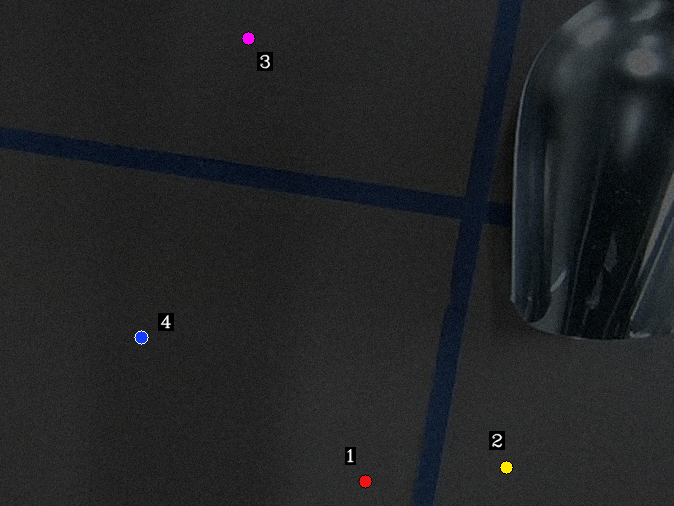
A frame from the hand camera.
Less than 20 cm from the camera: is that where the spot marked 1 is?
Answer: no
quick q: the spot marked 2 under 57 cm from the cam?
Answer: yes
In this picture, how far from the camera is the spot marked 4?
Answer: roughly 33.9 cm
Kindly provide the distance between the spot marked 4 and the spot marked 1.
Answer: roughly 12.4 cm
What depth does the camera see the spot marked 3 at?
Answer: roughly 33.4 cm
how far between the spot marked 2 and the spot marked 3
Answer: roughly 22.9 cm
